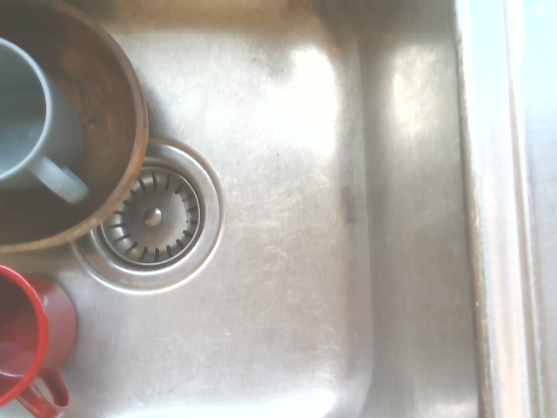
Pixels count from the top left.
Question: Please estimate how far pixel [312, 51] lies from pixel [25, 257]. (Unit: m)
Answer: 0.248 m

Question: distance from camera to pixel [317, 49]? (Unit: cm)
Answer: 38.2 cm

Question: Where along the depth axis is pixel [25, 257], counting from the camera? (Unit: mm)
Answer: 368 mm

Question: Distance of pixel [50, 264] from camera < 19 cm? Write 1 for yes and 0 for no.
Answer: 0

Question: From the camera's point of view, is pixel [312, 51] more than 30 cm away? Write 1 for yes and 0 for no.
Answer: 1

